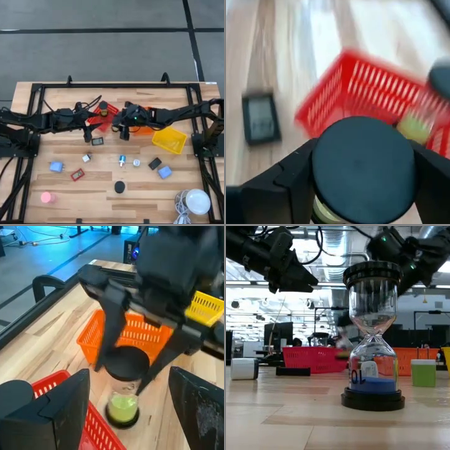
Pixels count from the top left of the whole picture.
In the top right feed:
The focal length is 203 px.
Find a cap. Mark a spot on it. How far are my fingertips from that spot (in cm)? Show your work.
Where the fingertips would meet: at (362, 147), depth ≈ 10.9 cm
Cap: at (365, 161), depth ≈ 8.3 cm
Ahead = object depth − fingertip depth = 8.3 − 10.9 = -2.6 cm
Right of the fingertips ≈ -0.1 cm
Down from the fingertips ≈ 0.2 cm
Straight-line distance = √(ahead² + right² + down²) = √((-2.6)² + (-0.1)² + 0.2²) = 2.6 cm
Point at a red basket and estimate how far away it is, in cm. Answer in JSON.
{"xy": [385, 102], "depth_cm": 25.4}
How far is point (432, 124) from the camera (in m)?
0.20
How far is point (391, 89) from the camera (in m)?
0.24
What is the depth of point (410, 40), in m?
0.36
